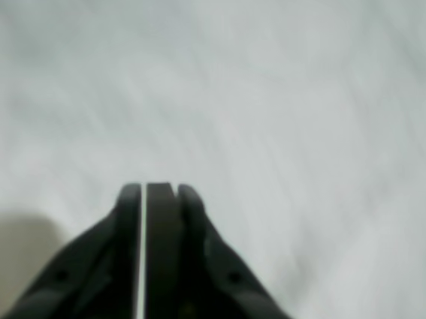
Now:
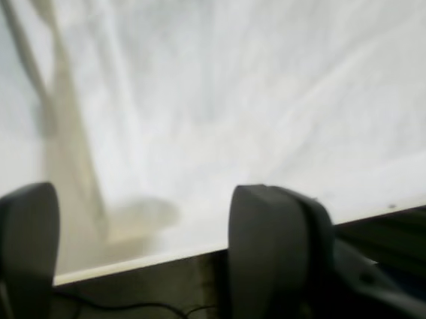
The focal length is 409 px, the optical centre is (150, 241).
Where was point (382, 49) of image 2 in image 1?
out of view
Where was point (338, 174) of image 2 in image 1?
out of view
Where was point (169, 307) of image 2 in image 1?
out of view
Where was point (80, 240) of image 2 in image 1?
out of view
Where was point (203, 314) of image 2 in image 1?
out of view
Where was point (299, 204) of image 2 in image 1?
on the gripper
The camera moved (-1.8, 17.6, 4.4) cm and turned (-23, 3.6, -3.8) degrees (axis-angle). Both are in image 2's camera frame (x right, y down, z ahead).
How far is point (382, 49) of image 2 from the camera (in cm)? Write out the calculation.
In image 1: out of view, so can't triangulate
Depth: about 13.4 cm
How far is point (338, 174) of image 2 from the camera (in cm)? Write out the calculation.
In image 1: out of view, so can't triangulate
Depth: about 14.3 cm
